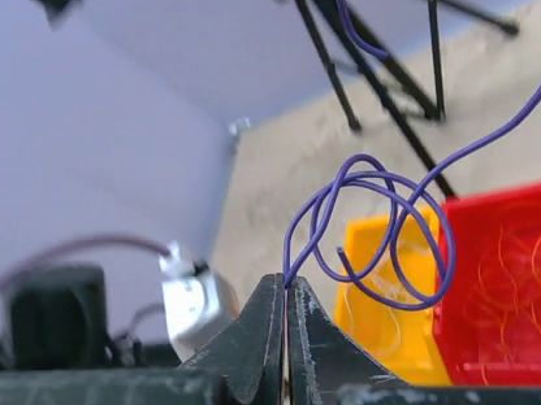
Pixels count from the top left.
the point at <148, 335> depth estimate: 87.3 centimeters
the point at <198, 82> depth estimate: 100.6 centimeters
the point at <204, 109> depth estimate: 107.2 centimeters
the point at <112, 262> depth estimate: 85.8 centimeters
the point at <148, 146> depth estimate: 96.6 centimeters
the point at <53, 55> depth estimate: 87.4 centimeters
